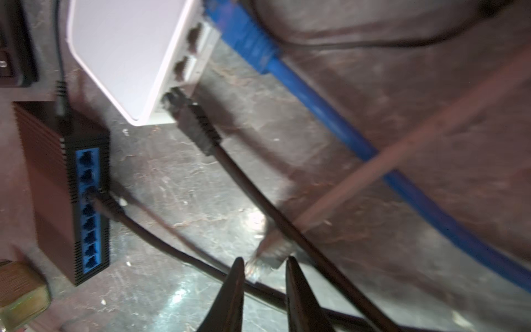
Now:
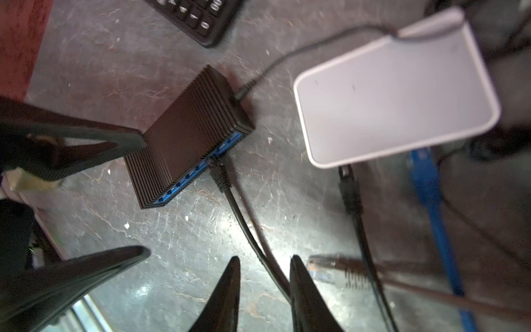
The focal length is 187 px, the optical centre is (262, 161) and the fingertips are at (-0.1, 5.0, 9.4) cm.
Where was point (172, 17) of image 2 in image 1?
out of view
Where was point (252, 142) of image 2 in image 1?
[117, 147]
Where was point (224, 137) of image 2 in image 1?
[66, 165]
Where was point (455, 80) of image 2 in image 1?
out of view
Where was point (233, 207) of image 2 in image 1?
[134, 228]
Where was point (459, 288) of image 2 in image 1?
[366, 148]
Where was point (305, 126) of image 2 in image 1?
[106, 88]
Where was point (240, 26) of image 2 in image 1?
[37, 36]
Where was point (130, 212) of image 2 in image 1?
[97, 288]
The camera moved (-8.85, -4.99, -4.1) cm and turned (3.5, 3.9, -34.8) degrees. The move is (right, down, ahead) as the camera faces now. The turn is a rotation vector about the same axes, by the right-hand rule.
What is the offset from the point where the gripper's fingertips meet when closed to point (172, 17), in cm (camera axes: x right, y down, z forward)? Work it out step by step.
Match in image 1: out of view, so can't triangulate
Estimated depth ≈ 20.5 cm
Right of the camera ≈ -9.9 cm
Down from the camera ≈ -14.9 cm
Offset = (right, down, depth) − fingertips = (-9.9, -14.9, 20.5) − (-0.1, 5.0, 9.4) = (-9.8, -19.9, 11.1) cm
Would the fingertips close on that exact spot? no
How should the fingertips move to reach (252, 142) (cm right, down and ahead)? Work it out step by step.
Match in image 1: (117, 147)
Lens distortion: small
Without the rotation = (117, 147) rotated by (-3.5, -3.9, 34.8) degrees = (131, 71)
Disparity in x = 131 − 252 = -121 px
Pixels from centre = 131 − 262 = -131 px
Depth = (focal length × move right − pixels from centre × move ahead) ÷ disparity = (187 × (-8.85) − (-131) × (-4.1)) ÷ (-121) = (-1654.95 − 537.1) ÷ (-121) = -2192.05 ÷ (-121) = 18.1 cm
Right of the camera ≈ -0.9 cm
Down from the camera ≈ -1.7 cm
Offset = (right, down, depth) − fingertips = (-0.9, -1.7, 18.1) − (-0.1, 5.0, 9.4) = (-0.8, -6.7, 8.7) cm
Would the fingertips close on that exact spot? no
